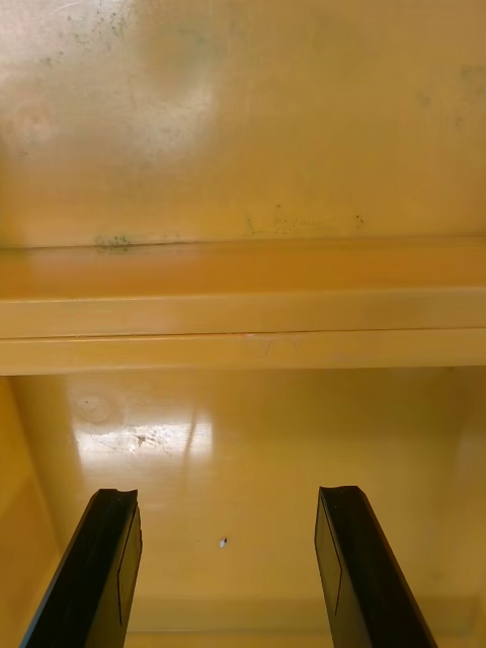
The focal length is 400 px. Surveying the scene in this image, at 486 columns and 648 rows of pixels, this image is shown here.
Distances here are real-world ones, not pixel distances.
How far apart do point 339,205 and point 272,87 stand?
0.059 meters

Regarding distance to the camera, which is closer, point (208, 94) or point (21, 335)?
point (21, 335)

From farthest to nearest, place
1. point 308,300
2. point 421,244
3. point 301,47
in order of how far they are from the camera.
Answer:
1. point 421,244
2. point 301,47
3. point 308,300

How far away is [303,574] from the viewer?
280mm

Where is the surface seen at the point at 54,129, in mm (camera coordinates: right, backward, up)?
(-81, -178, 84)

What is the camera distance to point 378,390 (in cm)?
22.2

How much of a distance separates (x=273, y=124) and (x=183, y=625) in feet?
1.165

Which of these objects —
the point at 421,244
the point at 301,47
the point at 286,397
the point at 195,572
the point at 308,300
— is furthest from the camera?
the point at 195,572

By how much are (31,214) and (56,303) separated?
0.257 feet

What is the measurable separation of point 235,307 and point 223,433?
0.123 metres

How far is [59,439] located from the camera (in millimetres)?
243

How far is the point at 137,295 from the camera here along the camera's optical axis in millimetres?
138

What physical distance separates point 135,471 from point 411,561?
0.200m

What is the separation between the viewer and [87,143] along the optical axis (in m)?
0.180

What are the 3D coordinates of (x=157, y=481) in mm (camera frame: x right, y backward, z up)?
(-48, -252, -106)

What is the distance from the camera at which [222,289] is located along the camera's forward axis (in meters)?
0.141

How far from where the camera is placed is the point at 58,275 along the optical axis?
162mm

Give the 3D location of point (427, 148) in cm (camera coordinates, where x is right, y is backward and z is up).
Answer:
(8.7, -17.6, 7.4)

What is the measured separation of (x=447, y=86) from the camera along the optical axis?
16.7cm

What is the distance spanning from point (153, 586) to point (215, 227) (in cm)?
26.6

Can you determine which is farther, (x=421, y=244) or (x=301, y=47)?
(x=421, y=244)

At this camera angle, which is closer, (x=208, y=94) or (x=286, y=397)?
(x=208, y=94)

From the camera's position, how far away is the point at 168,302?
13.8cm
